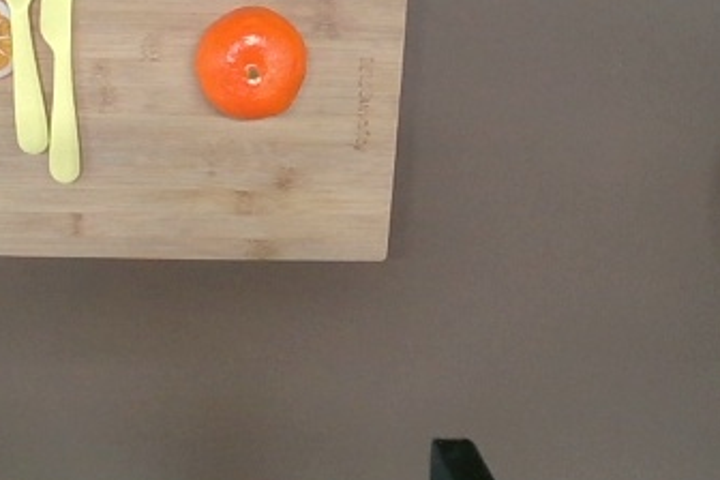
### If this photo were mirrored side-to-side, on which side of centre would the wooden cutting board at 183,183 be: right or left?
right

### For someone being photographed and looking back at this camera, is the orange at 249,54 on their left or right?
right

